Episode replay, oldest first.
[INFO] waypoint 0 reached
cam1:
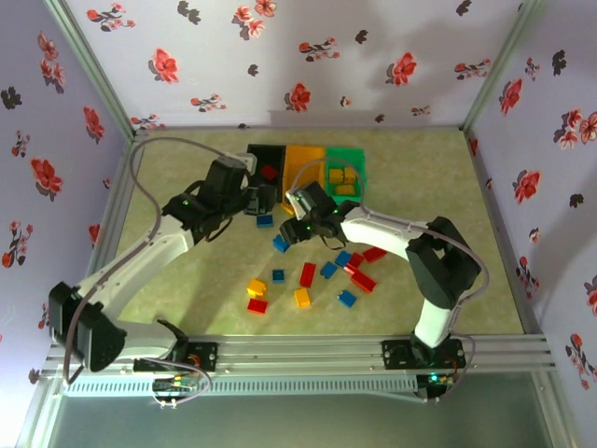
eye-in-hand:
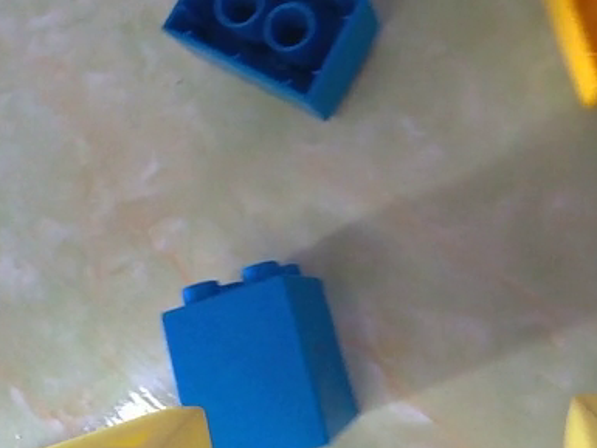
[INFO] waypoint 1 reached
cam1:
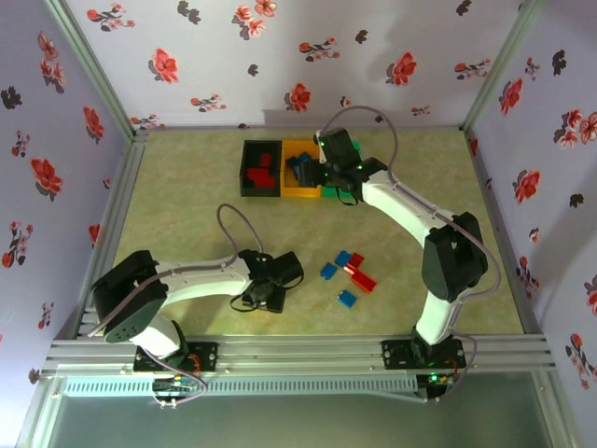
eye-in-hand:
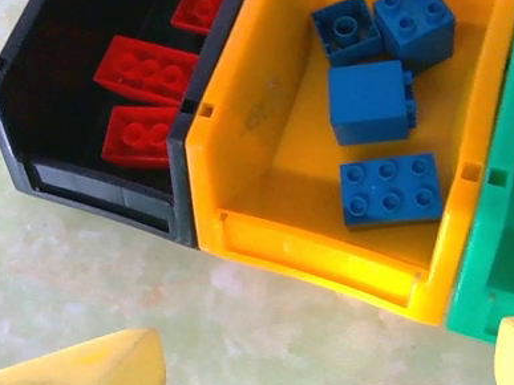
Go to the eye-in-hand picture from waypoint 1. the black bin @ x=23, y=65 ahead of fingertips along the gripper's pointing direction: 19 centimeters
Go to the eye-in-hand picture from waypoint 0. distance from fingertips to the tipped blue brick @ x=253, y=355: 5 centimeters
